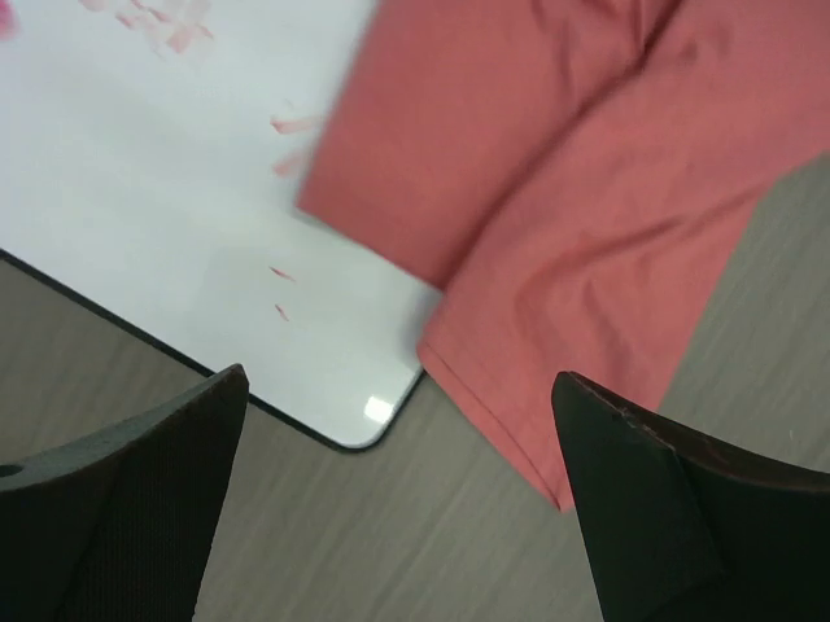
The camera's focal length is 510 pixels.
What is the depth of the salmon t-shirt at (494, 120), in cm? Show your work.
Physical size ≈ 26.2 cm
Endpoints: (367, 36), (721, 272)
Apparent size = √((721 − 367)² + (272 − 36)²) = 425 px
Distance from the camera = focal length × physical size ÷ apparent size = 510 × 26.2 ÷ 425 = 31.4 cm
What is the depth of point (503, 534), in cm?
34.4
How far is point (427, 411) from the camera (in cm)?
33.2
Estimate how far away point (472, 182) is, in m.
0.308
